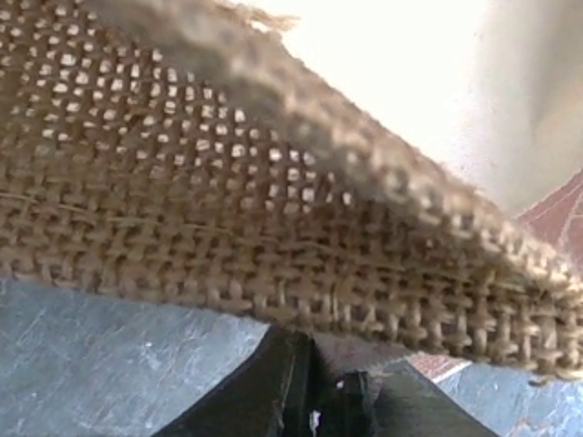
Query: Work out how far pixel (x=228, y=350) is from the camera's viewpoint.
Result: approx. 26.3cm
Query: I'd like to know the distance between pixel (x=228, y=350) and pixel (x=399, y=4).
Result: approx. 14.5cm
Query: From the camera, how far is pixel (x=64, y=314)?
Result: approx. 24.1cm
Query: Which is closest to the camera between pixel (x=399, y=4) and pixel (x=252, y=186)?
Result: pixel (x=252, y=186)
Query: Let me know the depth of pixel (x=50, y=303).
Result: approx. 24.0cm
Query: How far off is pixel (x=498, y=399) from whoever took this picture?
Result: approx. 31.0cm
